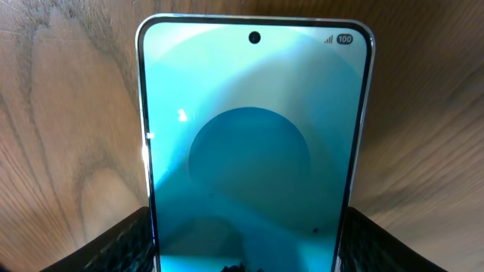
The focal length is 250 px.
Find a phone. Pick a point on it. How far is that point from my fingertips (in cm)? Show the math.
Where the fingertips would meet: at (241, 223), depth ≈ 9.5 cm
Phone: at (254, 81), depth ≈ 7.5 cm
Forward = object depth − fingertip depth = 7.5 − 9.5 = -2.0 cm
Right of the fingertips ≈ 0.4 cm
Down from the fingertips ≈ -5.0 cm
Straight-line distance = √(forward² + right² + down²) = √((-2.0)² + 0.4² + (-5.0)²) = 5.4 cm
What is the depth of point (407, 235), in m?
0.285
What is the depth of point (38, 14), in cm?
11.1
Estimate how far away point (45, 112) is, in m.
0.148
